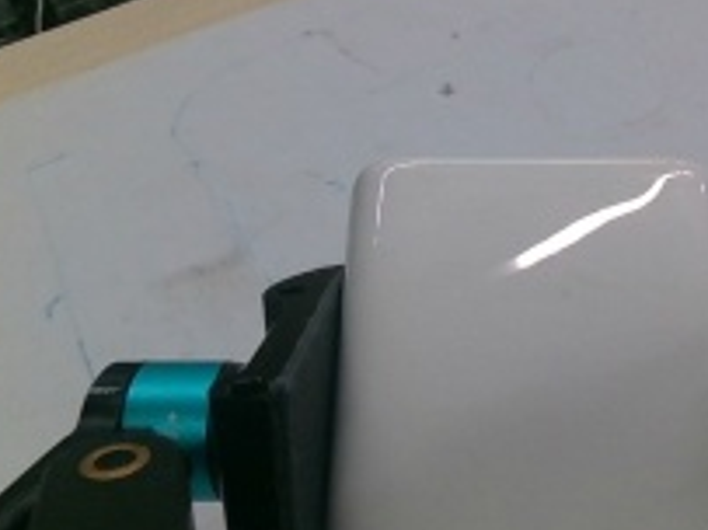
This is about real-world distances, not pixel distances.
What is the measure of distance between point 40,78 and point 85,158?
0.270ft

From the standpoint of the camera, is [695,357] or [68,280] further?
[68,280]

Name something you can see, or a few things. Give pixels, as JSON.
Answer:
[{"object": "white plug adapter", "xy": [535, 360]}]

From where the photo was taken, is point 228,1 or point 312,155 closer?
point 312,155

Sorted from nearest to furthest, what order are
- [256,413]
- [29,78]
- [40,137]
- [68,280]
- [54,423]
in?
[256,413] → [54,423] → [68,280] → [40,137] → [29,78]

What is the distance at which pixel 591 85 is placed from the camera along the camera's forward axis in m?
0.268

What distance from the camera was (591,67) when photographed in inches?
10.79

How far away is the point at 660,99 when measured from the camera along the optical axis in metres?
0.257

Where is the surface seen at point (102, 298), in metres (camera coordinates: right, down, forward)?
(-0.075, 0.011, 0.245)

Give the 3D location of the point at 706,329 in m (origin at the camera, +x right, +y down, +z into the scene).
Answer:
(0.038, 0.007, 0.077)

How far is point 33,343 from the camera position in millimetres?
238

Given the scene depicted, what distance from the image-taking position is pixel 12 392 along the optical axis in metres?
0.228

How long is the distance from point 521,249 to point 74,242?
207 mm

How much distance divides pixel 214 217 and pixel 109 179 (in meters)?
0.047

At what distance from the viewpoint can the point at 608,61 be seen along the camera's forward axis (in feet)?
0.900

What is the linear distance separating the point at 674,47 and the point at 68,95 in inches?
9.14

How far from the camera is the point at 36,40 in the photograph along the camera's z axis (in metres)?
0.385

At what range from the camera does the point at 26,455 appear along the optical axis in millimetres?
213
